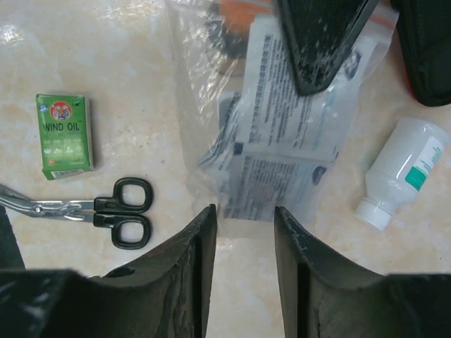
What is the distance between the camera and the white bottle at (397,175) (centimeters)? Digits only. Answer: 25.4
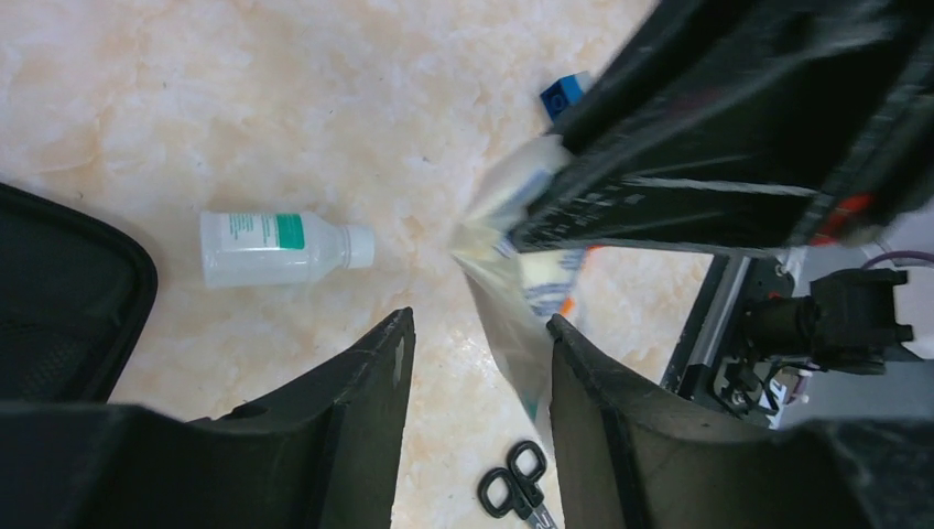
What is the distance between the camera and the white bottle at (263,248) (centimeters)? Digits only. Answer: 27.1
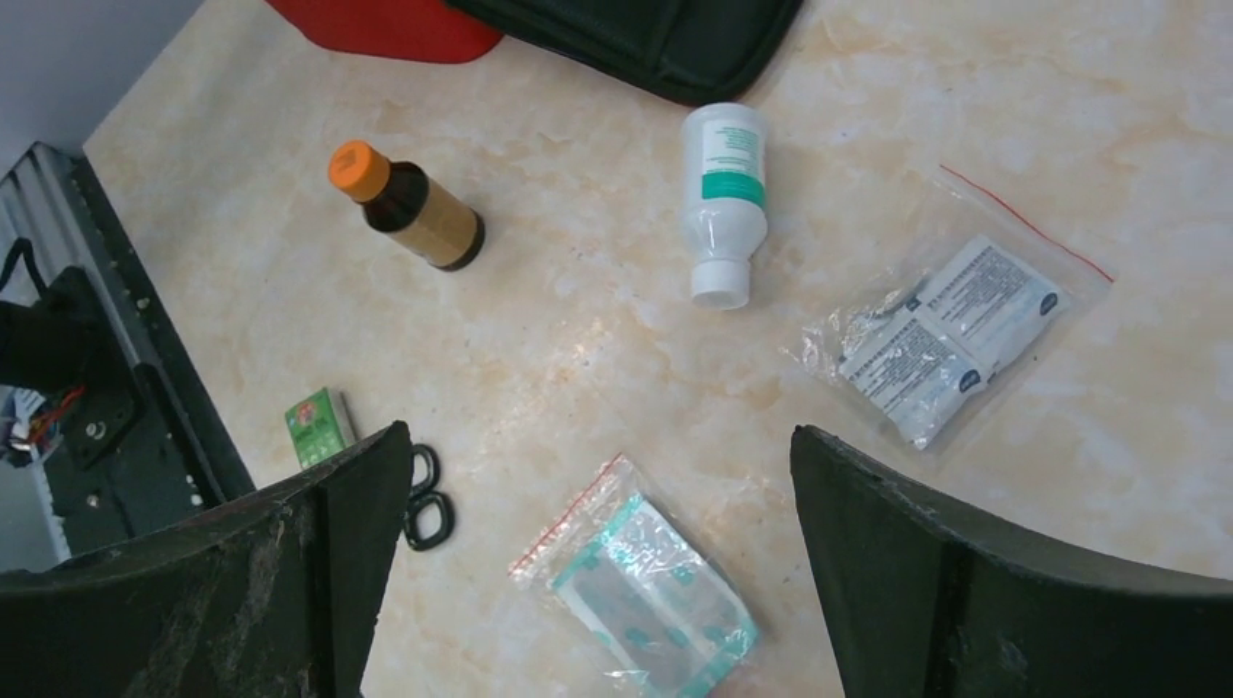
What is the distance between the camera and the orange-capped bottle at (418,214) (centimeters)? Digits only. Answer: 35.3
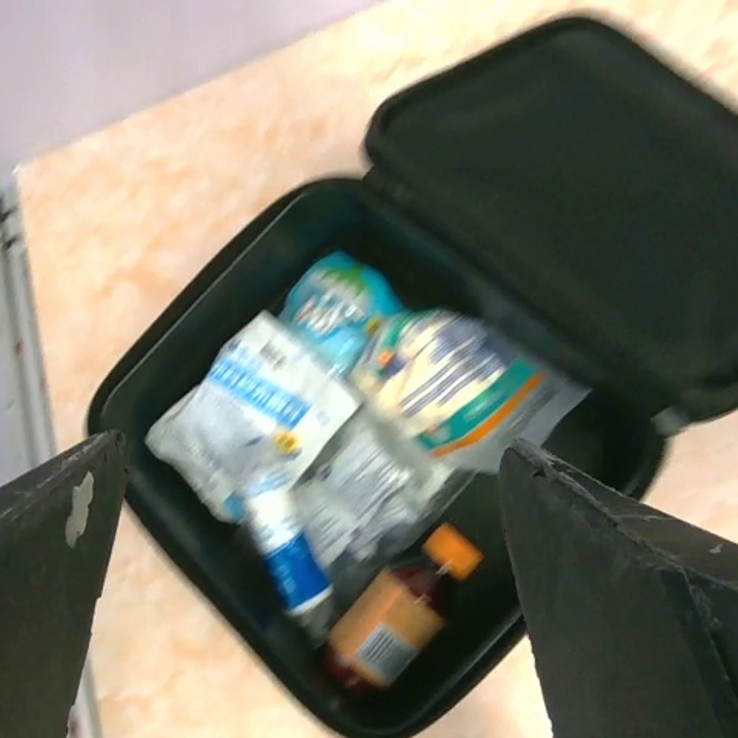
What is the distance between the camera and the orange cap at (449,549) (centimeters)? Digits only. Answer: 35.9
